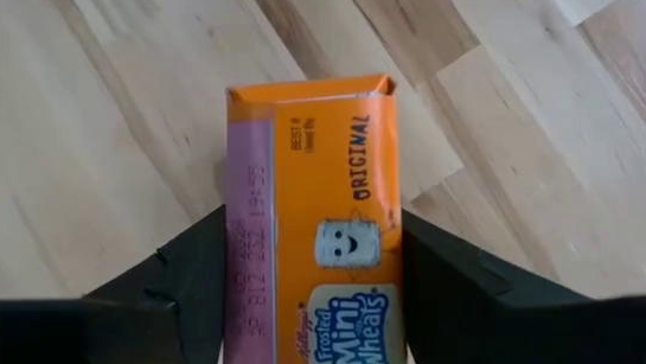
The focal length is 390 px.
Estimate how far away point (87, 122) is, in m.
0.22
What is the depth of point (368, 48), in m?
0.21
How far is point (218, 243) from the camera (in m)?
0.08
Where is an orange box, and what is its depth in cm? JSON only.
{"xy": [313, 228], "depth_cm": 8.1}
